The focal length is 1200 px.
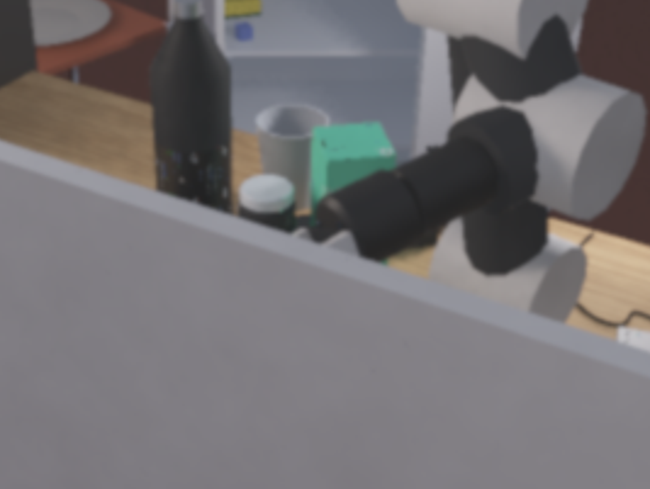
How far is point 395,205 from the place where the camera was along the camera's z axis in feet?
2.952

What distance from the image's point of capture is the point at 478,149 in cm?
93.9

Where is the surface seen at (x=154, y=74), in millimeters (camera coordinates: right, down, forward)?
(-181, -181, 1281)

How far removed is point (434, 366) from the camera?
2.132ft

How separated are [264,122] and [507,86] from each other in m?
0.588

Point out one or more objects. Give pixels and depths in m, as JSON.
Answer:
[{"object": "cup", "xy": [290, 149], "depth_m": 1.450}, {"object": "bottle", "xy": [193, 113], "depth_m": 1.281}]

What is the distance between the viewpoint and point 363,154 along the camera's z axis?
1.218m

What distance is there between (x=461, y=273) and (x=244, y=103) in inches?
61.75

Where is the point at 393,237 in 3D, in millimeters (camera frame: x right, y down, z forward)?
(50, -5, 901)

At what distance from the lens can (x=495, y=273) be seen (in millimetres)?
1151

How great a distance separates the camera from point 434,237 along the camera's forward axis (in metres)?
1.443

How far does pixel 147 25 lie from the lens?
213.3 centimetres

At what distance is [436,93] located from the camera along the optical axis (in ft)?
7.401
